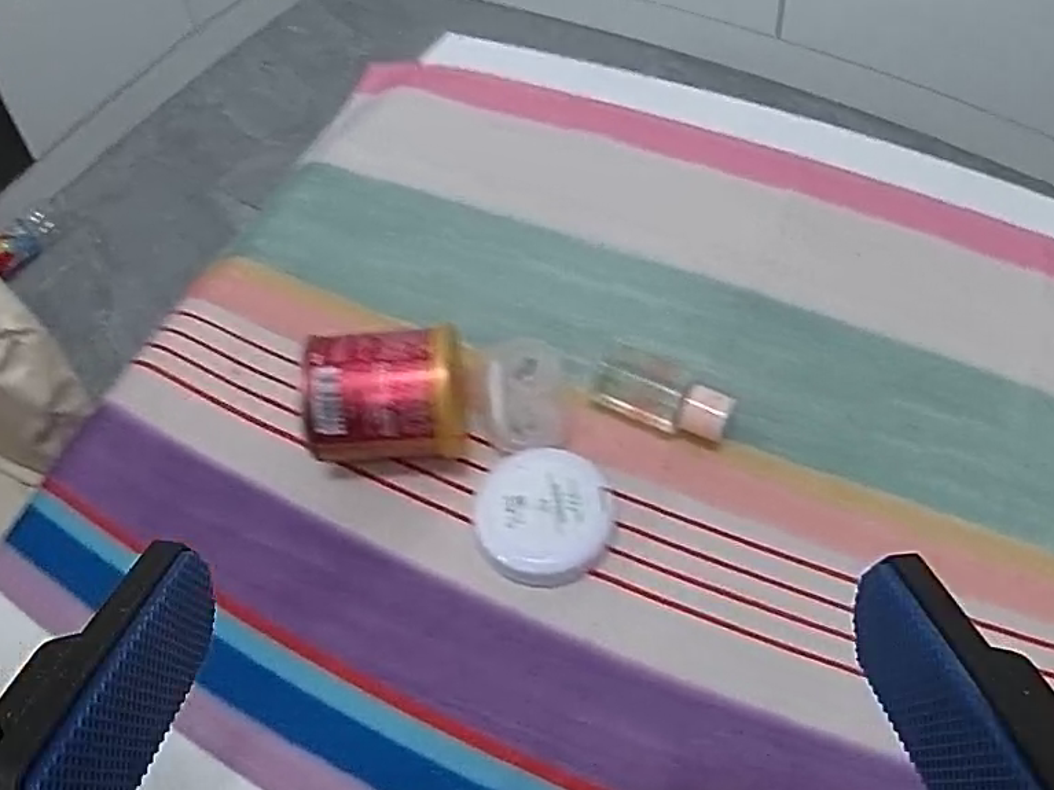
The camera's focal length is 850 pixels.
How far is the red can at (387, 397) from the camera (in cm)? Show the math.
Real size ~ 5.5 cm
Opposite edges: (383, 329), (391, 461)
Size in pixels = sqrt((391 - 383)**2 + (461 - 329)**2) = 132 px
Distance from the camera = focal length * real size / size in pixels = 850 * 5.5 / 132 = 35.4 cm
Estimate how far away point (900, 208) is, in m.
0.460
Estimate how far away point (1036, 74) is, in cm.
102.5
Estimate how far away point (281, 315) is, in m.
0.435
